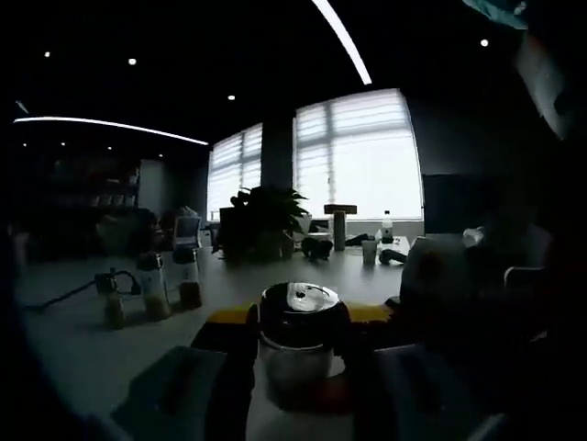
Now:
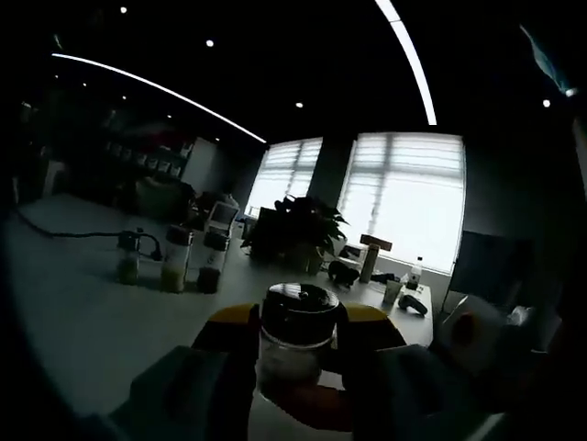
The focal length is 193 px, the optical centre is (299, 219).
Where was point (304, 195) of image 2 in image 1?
[257, 184]
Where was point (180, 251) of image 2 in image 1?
[155, 277]
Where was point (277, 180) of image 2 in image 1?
[228, 177]
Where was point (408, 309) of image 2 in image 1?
[391, 262]
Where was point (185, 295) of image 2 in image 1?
[173, 317]
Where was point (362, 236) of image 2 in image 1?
[325, 207]
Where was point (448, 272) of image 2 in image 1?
[420, 217]
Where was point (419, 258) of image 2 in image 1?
[386, 212]
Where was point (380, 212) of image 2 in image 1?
[336, 179]
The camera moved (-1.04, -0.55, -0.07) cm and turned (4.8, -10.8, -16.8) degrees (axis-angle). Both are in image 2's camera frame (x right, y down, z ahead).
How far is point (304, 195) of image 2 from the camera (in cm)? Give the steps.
Same point in image 1: (257, 184)
Lens distortion: small
With the camera's turn undone = (257, 184) rotated by (-4.8, 10.8, 16.8) degrees = (303, 196)
Parallax in x = 303 - 304 = -1 px, too small to triangulate
Depth by eye ≈ 328.8 cm
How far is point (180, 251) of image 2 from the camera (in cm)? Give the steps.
Same point in image 1: (155, 277)
Lens distortion: too large to triangulate
Depth by eye ≈ 28.8 cm
